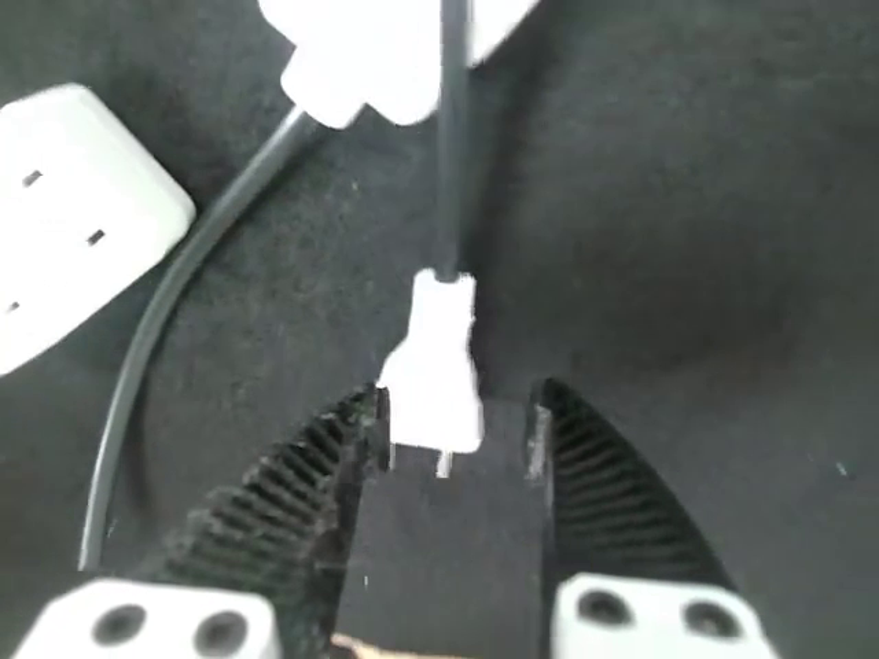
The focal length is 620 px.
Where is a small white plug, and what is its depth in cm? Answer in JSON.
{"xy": [429, 374], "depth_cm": 12.0}
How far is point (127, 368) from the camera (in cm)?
13.6
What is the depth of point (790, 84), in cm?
10.1
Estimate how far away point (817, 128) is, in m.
0.105
